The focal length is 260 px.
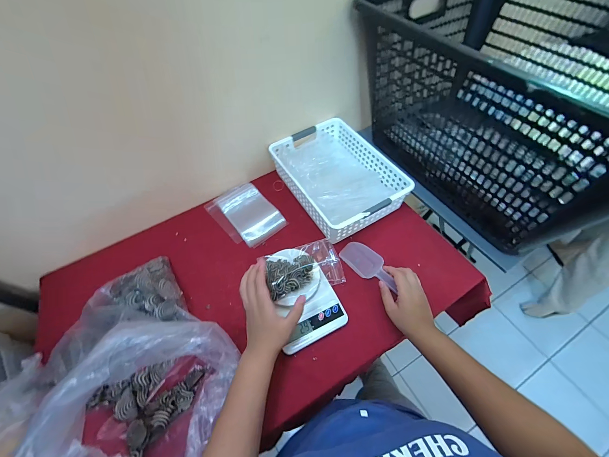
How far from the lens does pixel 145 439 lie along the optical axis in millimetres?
374

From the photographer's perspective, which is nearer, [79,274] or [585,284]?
[79,274]

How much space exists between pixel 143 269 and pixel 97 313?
0.099m

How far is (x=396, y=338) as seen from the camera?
1.469ft

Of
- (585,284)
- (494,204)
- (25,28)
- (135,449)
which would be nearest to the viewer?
(135,449)

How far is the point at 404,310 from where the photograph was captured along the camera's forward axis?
1.447 ft

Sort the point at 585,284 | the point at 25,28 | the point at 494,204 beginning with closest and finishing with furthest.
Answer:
the point at 494,204
the point at 25,28
the point at 585,284

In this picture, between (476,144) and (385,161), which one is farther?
(385,161)

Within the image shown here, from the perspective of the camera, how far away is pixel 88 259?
1.846 feet

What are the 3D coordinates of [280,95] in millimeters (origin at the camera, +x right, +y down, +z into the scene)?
(-68, -372, 724)

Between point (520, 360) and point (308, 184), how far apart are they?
4.758ft

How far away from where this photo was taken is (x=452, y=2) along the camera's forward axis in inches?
23.55

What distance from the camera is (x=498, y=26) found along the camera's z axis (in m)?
0.629

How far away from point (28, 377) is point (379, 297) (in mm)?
582

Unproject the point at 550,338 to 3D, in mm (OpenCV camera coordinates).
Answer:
(1119, 500, 1177)

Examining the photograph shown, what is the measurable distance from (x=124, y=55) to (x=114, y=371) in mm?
699

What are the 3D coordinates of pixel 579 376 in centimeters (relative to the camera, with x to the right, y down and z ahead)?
(117.1, 63.0, 110.1)

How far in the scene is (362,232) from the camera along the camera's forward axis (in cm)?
59.9

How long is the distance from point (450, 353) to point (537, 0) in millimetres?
762

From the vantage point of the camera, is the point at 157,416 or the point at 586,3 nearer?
the point at 157,416

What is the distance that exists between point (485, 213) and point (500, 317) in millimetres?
1116

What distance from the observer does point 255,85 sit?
0.715 metres

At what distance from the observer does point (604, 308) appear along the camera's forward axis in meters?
1.184
